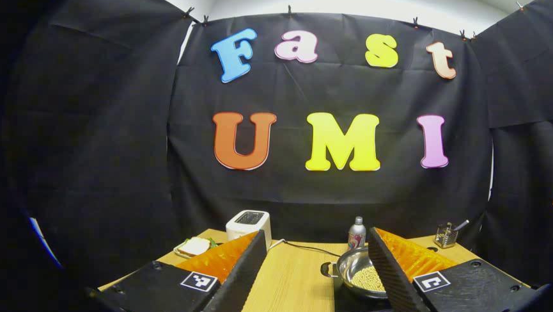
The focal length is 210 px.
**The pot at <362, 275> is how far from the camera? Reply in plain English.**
Its depth is about 16.4 inches.

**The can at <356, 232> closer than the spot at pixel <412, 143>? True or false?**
true

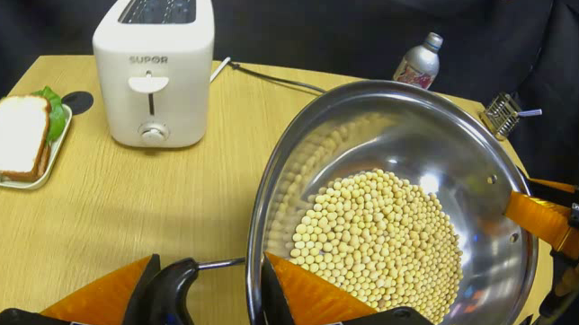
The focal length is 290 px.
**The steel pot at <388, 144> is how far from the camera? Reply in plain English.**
Its depth is about 9.0 inches.

